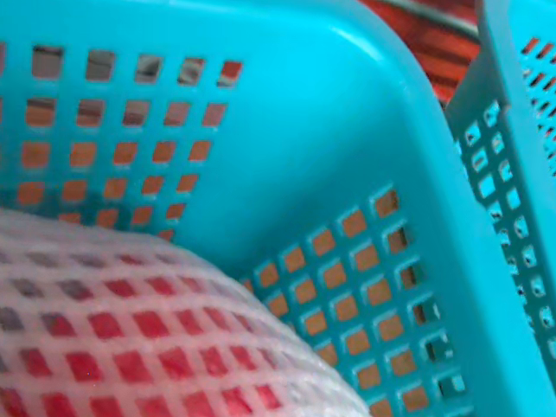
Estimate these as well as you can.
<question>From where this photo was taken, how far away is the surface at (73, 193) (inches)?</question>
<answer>6.8 inches.</answer>
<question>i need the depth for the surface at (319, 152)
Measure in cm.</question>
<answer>18.2 centimeters.</answer>
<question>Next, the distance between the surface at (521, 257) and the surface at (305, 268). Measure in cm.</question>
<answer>7.4 centimeters.</answer>
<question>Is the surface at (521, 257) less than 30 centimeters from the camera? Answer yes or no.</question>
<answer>Yes.</answer>
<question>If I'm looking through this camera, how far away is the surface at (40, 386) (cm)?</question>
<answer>12.6 centimeters.</answer>
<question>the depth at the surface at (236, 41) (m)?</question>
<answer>0.152 meters.</answer>
